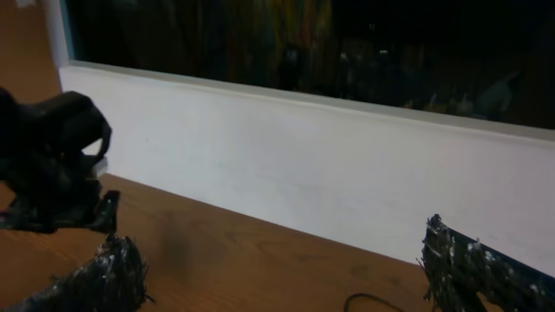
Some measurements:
Operator: Is the surface at (471, 55) nearer than 240mm to the camera or not? Return a boolean.
Robot: False
Operator: Estimate the distance between the camera and the surface at (169, 274). Give it in mm. Just the number.
Robot: 618
Operator: Depth reading at the surface at (146, 282)? Give it in mm. Just the number.
Robot: 590
Operator: Need the farther of the surface at (190, 282) and the surface at (129, 19) from the camera.
Robot: surface at (129, 19)
